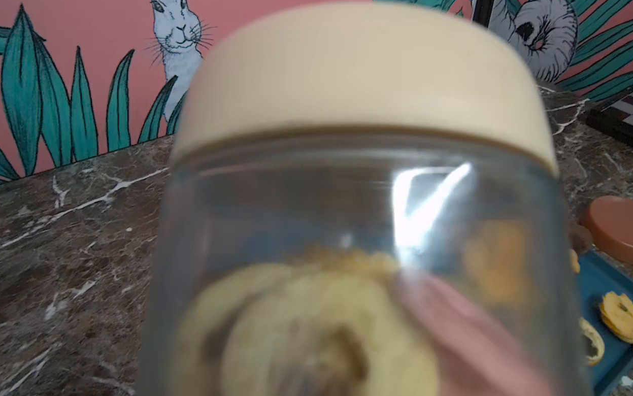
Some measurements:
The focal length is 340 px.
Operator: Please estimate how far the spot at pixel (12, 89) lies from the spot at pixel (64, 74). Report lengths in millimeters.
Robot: 56 mm
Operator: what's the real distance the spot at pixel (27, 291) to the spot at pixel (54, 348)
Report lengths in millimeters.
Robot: 79 mm
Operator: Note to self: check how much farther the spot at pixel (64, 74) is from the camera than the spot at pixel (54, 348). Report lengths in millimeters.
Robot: 166 mm
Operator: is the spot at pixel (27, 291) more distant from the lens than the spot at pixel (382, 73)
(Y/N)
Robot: Y
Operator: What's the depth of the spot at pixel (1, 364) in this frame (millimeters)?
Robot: 327 mm
